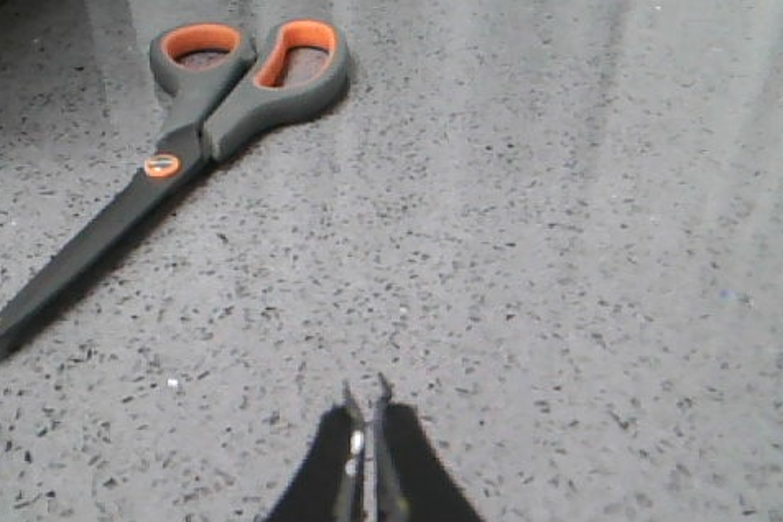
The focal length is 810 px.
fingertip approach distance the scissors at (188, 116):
17.8 centimeters
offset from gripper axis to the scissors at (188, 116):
left by 6.2 centimeters; up by 1.4 centimeters
